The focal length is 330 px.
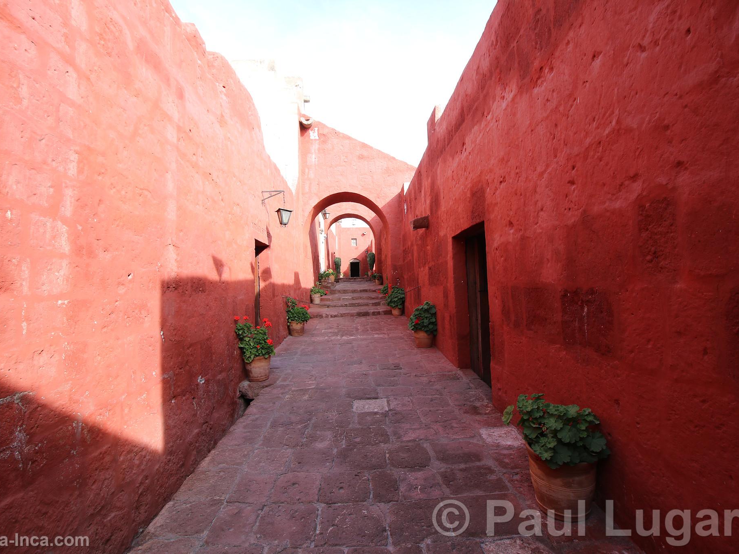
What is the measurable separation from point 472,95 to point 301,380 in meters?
4.21

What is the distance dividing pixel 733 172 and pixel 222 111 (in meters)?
4.44

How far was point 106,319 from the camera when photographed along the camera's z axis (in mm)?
1903

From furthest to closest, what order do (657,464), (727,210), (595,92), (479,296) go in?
(479,296) → (595,92) → (657,464) → (727,210)

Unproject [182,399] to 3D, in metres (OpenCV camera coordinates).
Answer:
(-1.52, 1.00, 2.68)

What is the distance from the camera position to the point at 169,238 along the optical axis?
262cm

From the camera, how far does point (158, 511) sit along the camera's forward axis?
221cm

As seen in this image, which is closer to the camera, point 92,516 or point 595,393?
point 92,516

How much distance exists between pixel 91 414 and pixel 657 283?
9.73 feet

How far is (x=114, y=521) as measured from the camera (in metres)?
1.85

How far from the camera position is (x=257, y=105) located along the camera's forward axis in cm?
958

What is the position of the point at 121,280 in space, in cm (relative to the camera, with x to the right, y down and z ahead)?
(-155, 2, 205)

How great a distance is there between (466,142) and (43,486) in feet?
15.0

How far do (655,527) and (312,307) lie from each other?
9.73 meters

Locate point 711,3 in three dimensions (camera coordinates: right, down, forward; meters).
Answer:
(1.35, -1.08, 1.33)

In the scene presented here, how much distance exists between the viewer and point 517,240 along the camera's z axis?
2.93 meters

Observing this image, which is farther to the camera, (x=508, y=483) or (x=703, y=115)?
(x=508, y=483)

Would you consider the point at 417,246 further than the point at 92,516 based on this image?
Yes

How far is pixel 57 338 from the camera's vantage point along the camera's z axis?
159 centimetres

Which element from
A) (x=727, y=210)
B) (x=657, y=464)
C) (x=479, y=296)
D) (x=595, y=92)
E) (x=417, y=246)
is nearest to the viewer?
(x=727, y=210)

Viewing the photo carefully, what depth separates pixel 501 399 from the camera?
11.0 feet

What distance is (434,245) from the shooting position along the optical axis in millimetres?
6014

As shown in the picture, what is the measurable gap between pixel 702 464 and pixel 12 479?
290cm
